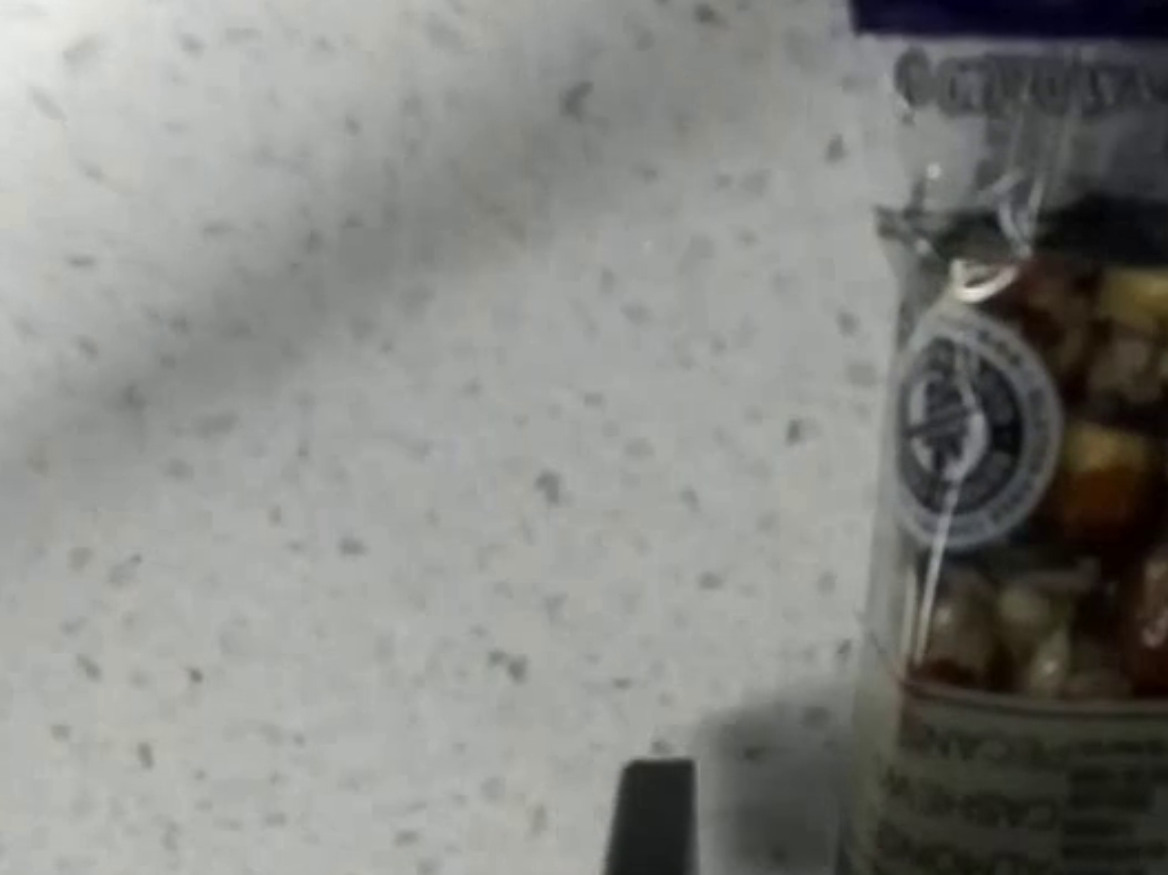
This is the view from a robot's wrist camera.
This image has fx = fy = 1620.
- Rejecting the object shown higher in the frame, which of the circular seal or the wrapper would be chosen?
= the circular seal
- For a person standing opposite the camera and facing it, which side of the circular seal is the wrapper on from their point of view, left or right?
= left
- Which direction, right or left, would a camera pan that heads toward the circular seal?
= right
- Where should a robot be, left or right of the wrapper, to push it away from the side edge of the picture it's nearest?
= right
